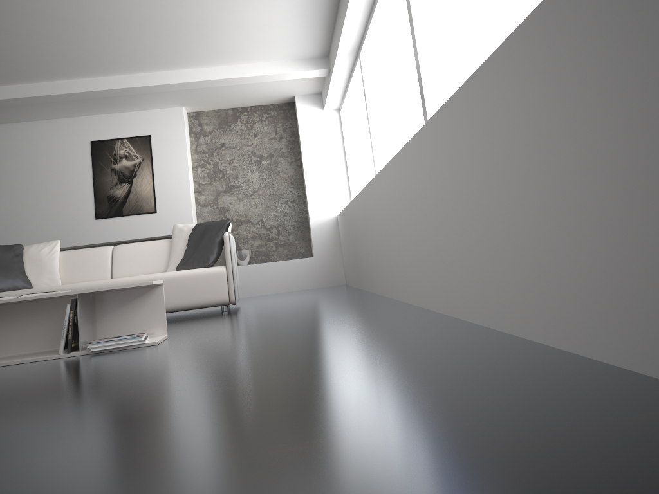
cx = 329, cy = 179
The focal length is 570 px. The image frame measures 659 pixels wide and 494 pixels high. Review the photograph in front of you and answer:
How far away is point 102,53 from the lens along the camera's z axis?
5.34 m

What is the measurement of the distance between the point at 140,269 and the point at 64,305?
6.97ft

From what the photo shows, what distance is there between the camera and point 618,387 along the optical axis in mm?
1080

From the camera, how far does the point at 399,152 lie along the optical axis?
3.18 meters

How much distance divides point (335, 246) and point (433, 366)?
5700 mm

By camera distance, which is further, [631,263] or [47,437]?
[47,437]

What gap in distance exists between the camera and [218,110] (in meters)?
7.61

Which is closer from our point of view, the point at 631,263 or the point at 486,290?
the point at 631,263

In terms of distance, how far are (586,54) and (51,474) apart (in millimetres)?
1323

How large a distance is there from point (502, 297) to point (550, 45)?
0.87m

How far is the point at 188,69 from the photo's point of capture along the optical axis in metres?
6.02

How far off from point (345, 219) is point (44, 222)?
375 cm

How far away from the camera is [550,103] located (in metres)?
1.41

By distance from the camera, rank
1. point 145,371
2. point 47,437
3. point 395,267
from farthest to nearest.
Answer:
point 395,267
point 145,371
point 47,437

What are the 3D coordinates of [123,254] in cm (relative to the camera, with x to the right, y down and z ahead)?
(-190, 70, 523)

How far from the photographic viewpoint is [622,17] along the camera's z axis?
109 cm

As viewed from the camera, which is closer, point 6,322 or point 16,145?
point 6,322

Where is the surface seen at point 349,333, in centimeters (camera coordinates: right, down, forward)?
(8, 64, 235)

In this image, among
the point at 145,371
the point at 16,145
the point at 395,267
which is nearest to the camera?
the point at 145,371

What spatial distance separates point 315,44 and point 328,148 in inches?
73.7

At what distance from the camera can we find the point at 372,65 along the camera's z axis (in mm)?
5370

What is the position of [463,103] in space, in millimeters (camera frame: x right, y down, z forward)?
(483, -272, 2049)

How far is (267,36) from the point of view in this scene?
5445mm
